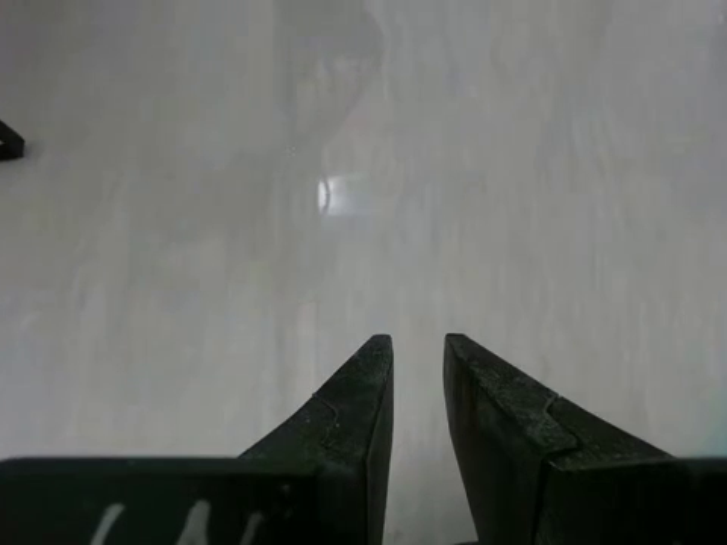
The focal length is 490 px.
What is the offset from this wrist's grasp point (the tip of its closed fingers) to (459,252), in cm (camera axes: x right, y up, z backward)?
(3.1, 2.9, -11.2)

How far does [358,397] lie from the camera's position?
0.075m

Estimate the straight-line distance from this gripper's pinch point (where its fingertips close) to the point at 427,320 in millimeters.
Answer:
102

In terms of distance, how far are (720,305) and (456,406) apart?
0.170 m

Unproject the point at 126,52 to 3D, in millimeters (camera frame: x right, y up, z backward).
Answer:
(-142, 132, -295)

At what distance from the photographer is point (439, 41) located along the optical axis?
0.896ft

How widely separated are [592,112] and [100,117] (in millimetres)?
264

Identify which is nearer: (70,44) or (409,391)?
(409,391)

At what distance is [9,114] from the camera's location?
0.285m

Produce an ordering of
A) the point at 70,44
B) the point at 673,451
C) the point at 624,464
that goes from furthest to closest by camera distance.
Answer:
the point at 70,44 → the point at 673,451 → the point at 624,464

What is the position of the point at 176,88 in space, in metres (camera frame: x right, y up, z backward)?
(-0.106, 0.104, -0.279)

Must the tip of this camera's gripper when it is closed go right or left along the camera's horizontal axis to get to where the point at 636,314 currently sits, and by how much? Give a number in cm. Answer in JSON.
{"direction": "right", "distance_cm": 10.2}

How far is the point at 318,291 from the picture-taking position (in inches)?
8.69

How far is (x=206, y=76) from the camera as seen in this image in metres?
0.281

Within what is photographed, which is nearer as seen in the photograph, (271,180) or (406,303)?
(406,303)

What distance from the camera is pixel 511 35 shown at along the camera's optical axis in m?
0.270

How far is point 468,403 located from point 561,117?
20.6cm

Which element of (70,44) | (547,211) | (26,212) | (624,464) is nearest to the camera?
(624,464)

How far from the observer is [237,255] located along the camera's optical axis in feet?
0.762

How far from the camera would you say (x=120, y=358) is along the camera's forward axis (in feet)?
0.715

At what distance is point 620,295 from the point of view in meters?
0.206

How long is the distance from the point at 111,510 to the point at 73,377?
21.1 centimetres

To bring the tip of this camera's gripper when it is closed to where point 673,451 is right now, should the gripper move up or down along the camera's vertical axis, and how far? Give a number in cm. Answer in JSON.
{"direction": "down", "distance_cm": 4.7}

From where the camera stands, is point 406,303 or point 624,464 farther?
point 406,303

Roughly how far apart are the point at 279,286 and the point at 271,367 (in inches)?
1.44

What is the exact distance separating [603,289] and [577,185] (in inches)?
2.08

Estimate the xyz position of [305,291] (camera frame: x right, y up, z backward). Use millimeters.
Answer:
(-26, -9, -221)
